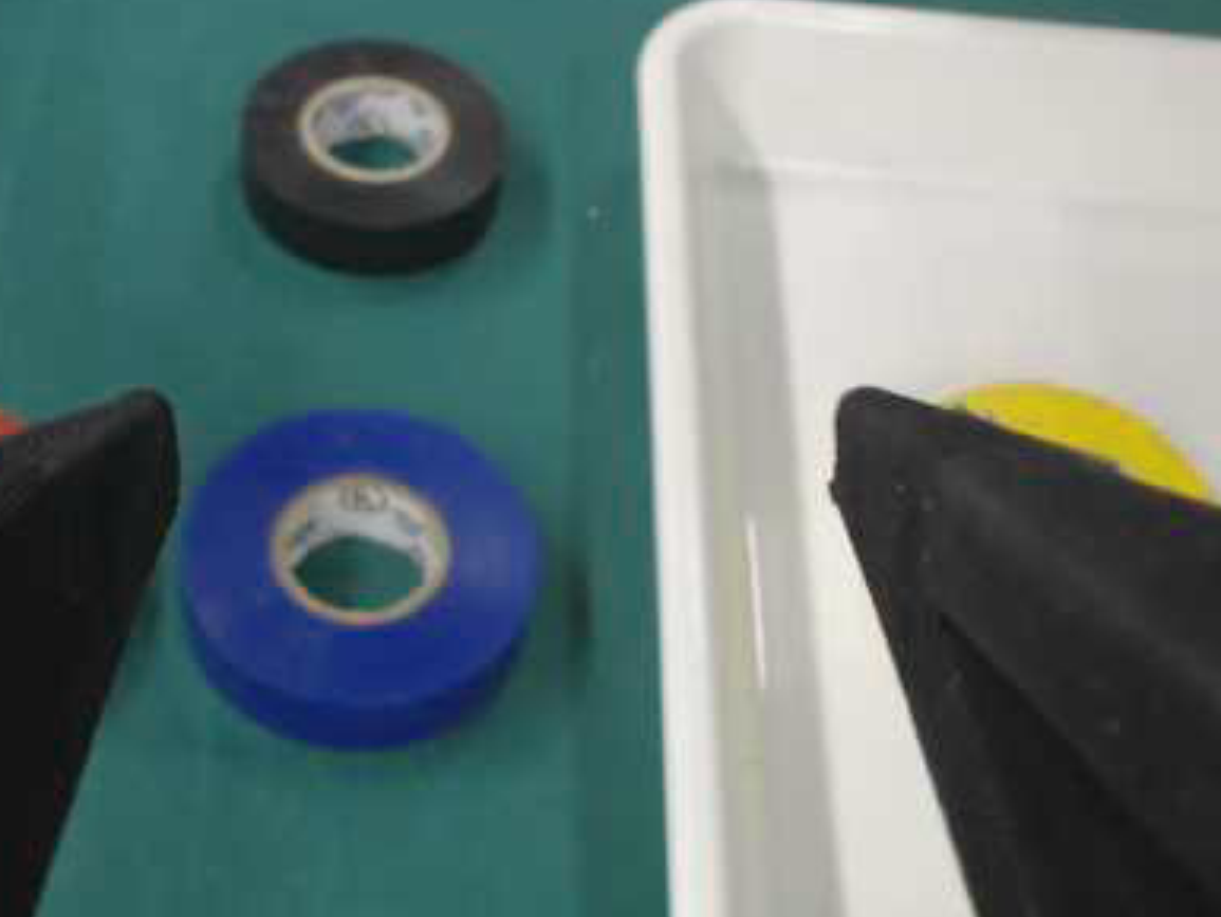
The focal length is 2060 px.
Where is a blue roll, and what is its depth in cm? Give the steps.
Pixel: (325, 674)
Opposite edges: (185, 580), (537, 580)
Size in pixels = 537 − 185 = 352 px
True size ≈ 7.1 cm
Distance = focal length × true size / size in pixels = 2060 × 7.1 / 352 = 41.6 cm
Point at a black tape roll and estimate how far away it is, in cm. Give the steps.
Pixel: (417, 207)
Opposite edges: (242, 155), (502, 155)
Size in pixels = 502 − 242 = 260 px
True size ≈ 6.3 cm
Distance = focal length × true size / size in pixels = 2060 × 6.3 / 260 = 49.9 cm
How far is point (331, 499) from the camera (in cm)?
43.4
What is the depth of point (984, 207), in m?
0.536
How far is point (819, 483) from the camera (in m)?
0.468
